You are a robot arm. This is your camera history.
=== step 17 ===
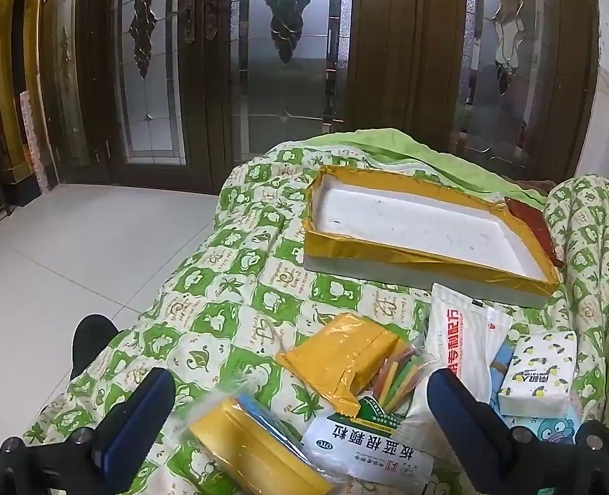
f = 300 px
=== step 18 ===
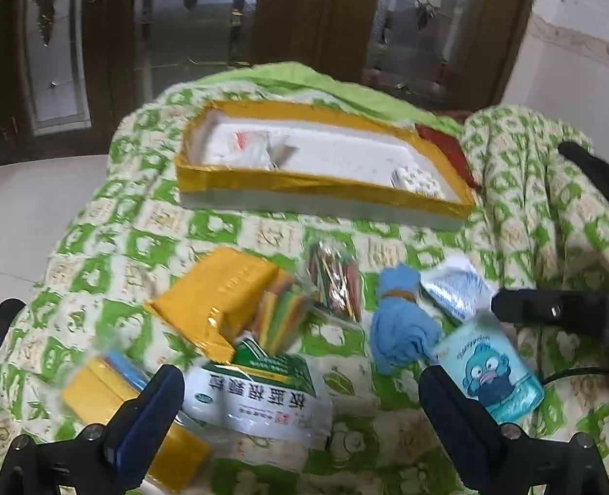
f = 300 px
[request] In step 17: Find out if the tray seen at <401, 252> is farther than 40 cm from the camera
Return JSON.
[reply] {"estimate": false}
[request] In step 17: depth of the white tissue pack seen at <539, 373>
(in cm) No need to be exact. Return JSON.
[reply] {"estimate_cm": 14}
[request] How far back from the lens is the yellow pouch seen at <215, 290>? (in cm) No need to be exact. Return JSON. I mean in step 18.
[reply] {"estimate_cm": 17}
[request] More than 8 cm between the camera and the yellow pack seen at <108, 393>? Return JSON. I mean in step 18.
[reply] {"estimate": true}
